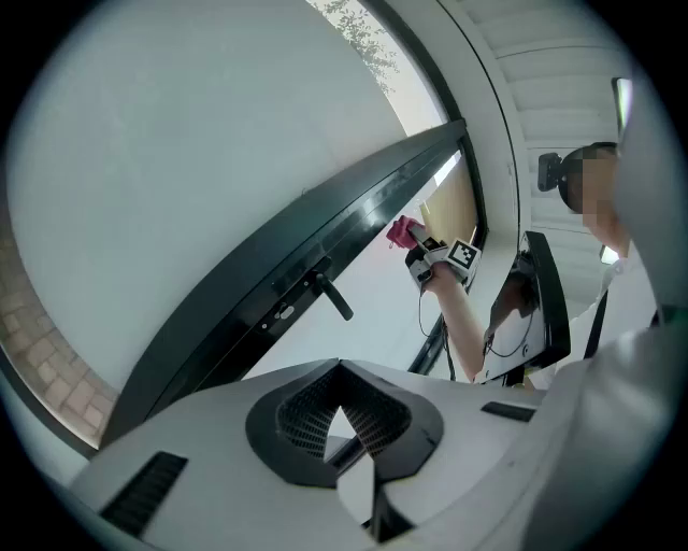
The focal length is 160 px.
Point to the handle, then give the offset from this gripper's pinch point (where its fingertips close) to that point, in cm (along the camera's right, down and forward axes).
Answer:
(331, 297), offset (-2.8, -1.6, 14.7)

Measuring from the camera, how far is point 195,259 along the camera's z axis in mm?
178

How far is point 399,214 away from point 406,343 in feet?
1.419

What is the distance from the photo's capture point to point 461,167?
0.583 m

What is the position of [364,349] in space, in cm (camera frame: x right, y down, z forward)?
(5.6, 20.3, 41.2)

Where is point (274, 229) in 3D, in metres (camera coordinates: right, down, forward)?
(-0.087, -0.056, 0.192)

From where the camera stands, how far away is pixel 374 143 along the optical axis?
1.026 ft

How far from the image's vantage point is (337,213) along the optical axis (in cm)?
24.5

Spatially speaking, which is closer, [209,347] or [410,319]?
[209,347]

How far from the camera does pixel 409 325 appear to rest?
1.694 ft

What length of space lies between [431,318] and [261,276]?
25.33 inches

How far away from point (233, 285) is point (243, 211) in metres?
0.110

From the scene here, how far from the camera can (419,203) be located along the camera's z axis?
0.423m

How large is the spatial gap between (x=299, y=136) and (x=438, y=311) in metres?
0.745

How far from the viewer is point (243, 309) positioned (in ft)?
0.625

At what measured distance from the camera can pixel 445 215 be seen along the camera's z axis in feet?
1.714

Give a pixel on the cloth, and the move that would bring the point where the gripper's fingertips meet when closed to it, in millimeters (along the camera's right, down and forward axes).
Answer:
(402, 228), offset (142, -170, 285)

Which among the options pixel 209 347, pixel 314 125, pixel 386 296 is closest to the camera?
pixel 209 347

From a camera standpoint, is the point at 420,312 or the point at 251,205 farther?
the point at 420,312
